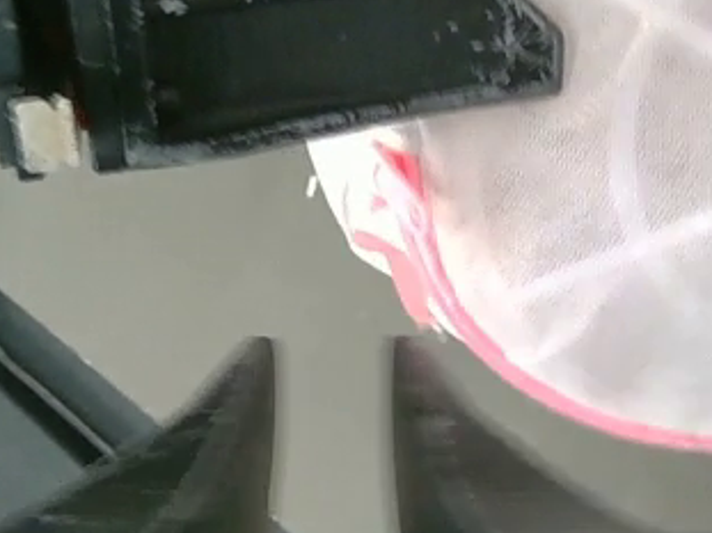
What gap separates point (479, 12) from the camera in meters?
0.154

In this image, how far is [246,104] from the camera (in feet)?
0.469

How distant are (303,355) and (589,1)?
0.630 feet

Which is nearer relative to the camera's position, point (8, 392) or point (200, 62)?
point (200, 62)

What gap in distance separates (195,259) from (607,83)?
217mm

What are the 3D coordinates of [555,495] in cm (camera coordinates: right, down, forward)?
(1.9, 2.1, 8.4)

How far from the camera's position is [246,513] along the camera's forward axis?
0.106 m

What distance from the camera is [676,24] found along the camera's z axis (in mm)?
163

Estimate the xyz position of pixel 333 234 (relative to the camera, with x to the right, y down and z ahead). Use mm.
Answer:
(-8, -11, 315)

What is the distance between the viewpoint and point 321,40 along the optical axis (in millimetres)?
145

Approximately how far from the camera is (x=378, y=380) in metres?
0.307

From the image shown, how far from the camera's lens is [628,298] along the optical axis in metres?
0.177

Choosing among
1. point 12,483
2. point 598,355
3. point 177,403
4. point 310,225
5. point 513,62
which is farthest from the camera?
point 12,483

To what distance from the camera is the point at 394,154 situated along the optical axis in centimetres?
16.6

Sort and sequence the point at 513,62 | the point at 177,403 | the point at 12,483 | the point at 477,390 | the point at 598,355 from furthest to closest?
1. the point at 12,483
2. the point at 177,403
3. the point at 477,390
4. the point at 598,355
5. the point at 513,62

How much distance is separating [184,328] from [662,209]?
0.743 feet

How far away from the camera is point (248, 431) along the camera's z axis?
0.106 metres

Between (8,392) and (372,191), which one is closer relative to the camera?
(372,191)

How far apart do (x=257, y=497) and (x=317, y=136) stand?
0.191 feet

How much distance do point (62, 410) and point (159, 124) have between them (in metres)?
0.302

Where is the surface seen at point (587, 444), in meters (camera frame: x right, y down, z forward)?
(0.069, 0.053, 0.269)

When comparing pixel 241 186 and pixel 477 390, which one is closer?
pixel 477 390

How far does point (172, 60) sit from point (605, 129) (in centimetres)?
8.1
